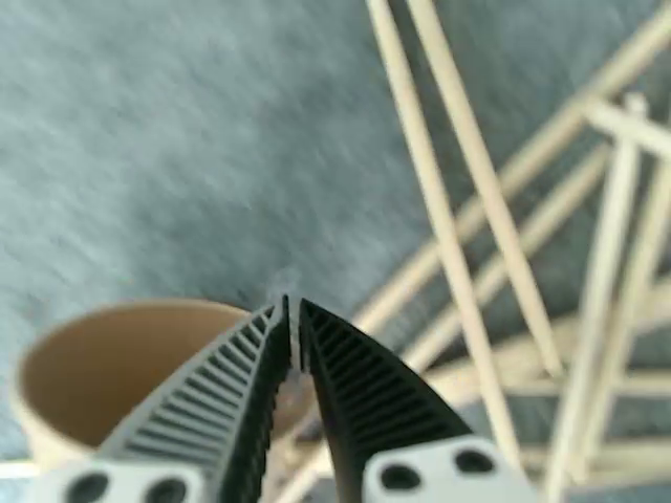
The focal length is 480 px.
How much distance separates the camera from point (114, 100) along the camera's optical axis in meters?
0.153

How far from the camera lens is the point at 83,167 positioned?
0.528 feet

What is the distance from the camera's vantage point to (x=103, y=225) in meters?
0.166

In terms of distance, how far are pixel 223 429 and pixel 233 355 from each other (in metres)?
0.022

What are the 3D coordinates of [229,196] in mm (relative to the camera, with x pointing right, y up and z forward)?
(-33, 18, 160)

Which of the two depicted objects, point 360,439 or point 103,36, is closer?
point 360,439

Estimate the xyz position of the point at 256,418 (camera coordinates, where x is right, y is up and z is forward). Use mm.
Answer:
(-14, -34, 96)

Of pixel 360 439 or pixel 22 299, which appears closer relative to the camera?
pixel 360 439

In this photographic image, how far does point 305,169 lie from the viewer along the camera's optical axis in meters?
0.157

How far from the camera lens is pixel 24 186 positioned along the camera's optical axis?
16.4 cm

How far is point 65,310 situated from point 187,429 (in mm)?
117

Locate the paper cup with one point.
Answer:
(105, 363)

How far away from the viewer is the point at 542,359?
15.0cm

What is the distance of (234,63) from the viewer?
148 mm

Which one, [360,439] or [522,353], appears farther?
[522,353]

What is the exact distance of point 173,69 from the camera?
149 mm

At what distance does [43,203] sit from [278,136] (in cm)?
8.5
